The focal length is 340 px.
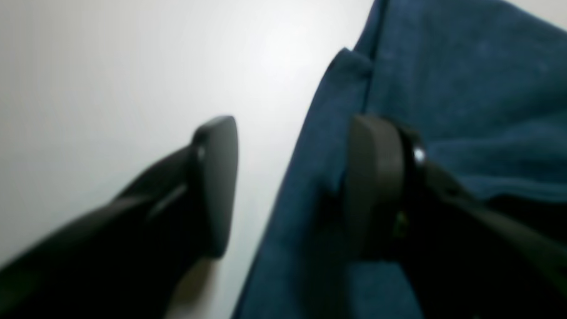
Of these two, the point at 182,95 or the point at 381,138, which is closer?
the point at 381,138

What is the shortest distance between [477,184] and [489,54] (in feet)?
0.208

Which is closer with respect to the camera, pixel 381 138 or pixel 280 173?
pixel 381 138

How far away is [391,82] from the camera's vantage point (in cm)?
15.0

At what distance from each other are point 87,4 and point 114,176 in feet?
0.261

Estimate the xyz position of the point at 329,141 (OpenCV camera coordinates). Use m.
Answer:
(0.020, -0.008, 0.145)

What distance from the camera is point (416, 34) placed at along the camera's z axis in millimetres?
154

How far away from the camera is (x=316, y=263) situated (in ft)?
0.444

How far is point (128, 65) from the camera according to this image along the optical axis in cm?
14.9

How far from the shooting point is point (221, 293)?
13.1 centimetres

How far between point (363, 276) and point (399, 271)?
0.015 m

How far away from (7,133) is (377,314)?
163 mm

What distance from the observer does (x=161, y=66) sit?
0.492 feet

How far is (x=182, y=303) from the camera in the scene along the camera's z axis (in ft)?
0.423

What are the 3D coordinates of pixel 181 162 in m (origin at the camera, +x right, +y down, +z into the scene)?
(-0.027, 0.001, 0.092)

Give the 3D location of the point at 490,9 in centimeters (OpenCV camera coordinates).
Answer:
(10.1, -7.3, 16.0)

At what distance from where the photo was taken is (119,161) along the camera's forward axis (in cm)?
13.9

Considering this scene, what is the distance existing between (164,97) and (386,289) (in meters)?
0.122

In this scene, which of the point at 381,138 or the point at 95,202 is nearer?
the point at 381,138

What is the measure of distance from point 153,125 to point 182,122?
0.012 metres

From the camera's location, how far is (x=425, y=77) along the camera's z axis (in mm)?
154
